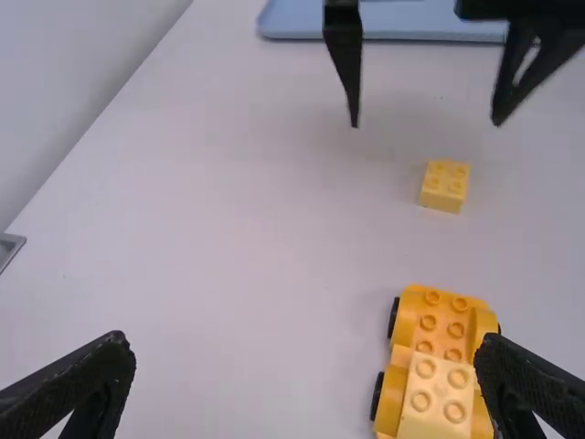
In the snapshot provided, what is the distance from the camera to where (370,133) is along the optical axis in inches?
13.34

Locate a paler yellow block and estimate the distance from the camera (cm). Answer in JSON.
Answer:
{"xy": [438, 396], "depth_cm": 17.5}

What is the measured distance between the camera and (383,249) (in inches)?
10.58

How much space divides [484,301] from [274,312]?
5.63 inches

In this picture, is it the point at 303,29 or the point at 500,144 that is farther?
the point at 303,29

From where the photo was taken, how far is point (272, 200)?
0.31 m

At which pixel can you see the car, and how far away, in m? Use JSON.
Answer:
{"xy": [456, 324], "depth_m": 0.209}

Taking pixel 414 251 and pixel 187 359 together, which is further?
pixel 414 251

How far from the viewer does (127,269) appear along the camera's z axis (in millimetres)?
287

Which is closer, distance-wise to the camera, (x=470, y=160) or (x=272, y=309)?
(x=272, y=309)

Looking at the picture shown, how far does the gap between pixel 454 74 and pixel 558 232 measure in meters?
0.20

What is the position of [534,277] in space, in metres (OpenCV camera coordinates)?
(0.160, 0.037, 0.243)

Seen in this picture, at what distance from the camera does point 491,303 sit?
23.7 cm

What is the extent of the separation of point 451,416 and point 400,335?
49 millimetres

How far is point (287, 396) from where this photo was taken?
220 millimetres

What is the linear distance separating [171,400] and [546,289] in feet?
0.84

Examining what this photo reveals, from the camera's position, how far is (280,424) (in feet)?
0.69

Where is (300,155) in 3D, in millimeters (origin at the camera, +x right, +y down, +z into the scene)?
(0, -64, 334)

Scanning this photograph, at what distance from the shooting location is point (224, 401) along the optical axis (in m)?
0.22
